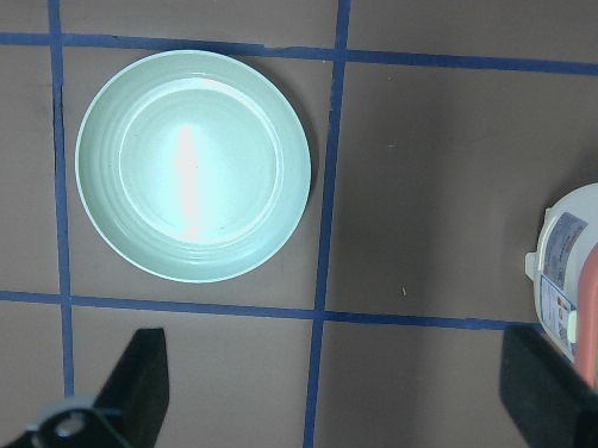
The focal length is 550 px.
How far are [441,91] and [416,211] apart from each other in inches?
4.21

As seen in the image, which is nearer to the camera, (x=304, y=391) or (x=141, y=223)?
(x=141, y=223)

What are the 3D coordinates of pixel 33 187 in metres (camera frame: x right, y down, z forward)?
(-0.240, -0.033, 0.493)

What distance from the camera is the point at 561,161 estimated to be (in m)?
0.483

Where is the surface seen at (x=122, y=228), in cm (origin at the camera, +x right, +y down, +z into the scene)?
(-15.9, 0.4, 49.3)

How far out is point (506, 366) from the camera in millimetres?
147

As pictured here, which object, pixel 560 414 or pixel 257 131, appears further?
pixel 257 131

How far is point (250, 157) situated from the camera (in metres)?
0.483

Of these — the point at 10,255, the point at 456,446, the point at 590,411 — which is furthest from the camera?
the point at 456,446

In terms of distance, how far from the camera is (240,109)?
0.474 m

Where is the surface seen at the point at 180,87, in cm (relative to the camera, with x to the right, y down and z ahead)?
(-10.2, -11.8, 46.9)

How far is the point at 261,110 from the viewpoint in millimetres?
472

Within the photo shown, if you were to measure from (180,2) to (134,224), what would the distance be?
197 millimetres

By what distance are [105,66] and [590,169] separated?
1.416 feet

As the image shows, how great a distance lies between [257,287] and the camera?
1.680 ft

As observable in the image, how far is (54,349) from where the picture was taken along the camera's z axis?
527mm

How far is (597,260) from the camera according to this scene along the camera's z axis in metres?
0.351

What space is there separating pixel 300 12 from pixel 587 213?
0.918ft

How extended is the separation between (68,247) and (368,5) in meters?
0.343

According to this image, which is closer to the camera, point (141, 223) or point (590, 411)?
point (590, 411)

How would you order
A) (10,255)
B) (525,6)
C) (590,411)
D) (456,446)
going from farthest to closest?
1. (456,446)
2. (10,255)
3. (525,6)
4. (590,411)

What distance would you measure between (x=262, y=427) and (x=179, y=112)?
1.016 ft

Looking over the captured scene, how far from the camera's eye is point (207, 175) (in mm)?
486
